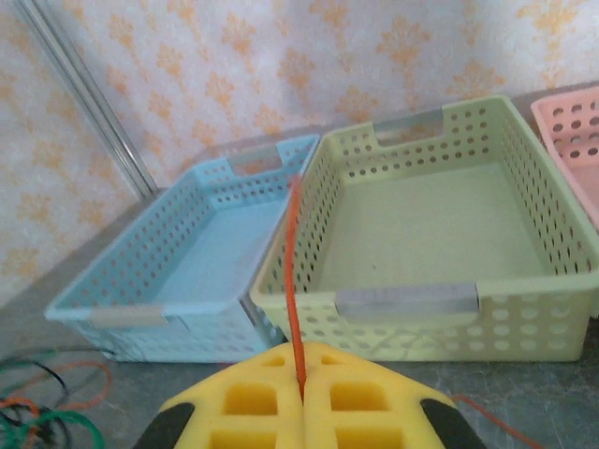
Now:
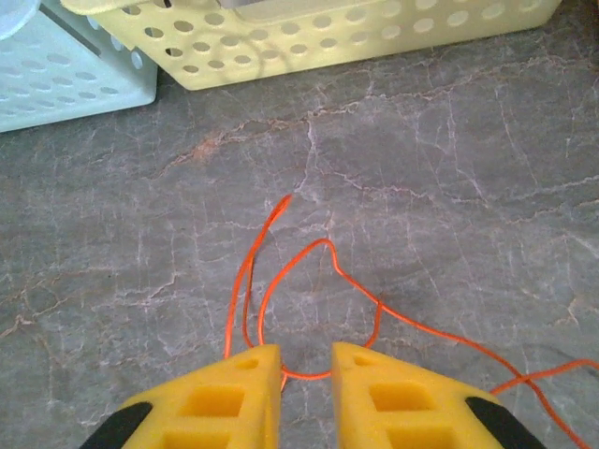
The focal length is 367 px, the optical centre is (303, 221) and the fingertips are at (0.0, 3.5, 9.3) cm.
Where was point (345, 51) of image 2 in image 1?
[418, 353]
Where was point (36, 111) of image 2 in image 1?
[195, 353]
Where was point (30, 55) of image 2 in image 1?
[216, 320]
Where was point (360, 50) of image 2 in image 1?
[429, 354]
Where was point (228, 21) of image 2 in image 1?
[340, 322]
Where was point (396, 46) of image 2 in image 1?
[458, 356]
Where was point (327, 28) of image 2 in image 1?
[405, 336]
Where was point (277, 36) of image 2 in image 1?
[370, 336]
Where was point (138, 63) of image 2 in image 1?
[273, 334]
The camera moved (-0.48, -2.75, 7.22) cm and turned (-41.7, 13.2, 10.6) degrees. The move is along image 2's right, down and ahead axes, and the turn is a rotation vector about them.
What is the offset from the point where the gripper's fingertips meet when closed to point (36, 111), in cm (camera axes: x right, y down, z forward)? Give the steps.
In image 1: (195, 353)
Lens distortion: small
Corrected for the turn = (195, 353) rotated by (41.7, -13.2, -10.6) degrees = (96, 102)
Parallax in x = 96 − 36 = 60 px
Pixels from centre = 96 − 303 = -207 px
Depth = (focal length × move right − pixels from centre × move ahead) / parallax = (367 × (-0.48) − (-207) × 7.22) / 60 = (-176.16 − (-1494.54)) / 60 = 1318.38 / 60 = 22.0 cm
Right of the camera ≈ -16.2 cm
Down from the camera ≈ -6.7 cm
Offset = (right, down, depth) − fingertips = (-16.2, -6.7, 22.0) − (0.0, 3.5, 9.3) = (-16.2, -10.2, 12.7) cm
Between the fingers? no
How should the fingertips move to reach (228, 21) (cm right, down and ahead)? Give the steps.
In image 1: (340, 322)
Lens distortion: small, but the shift is too small to rely on once the turn is undone
Depth ≈ 15.3 cm
Right of the camera = (x − centre x) × depth / focal length = (228 − 303) × 15.3 / 367 = -3.1 cm
Down from the camera = (y − centre y) × depth / focal length = (21 − 221) × 15.3 / 367 = -8.3 cm
Offset = (right, down, depth) − fingertips = (-3.1, -8.3, 15.3) − (0.0, 3.5, 9.3) = (-3.1, -11.8, 6.0) cm
Between the fingers? no
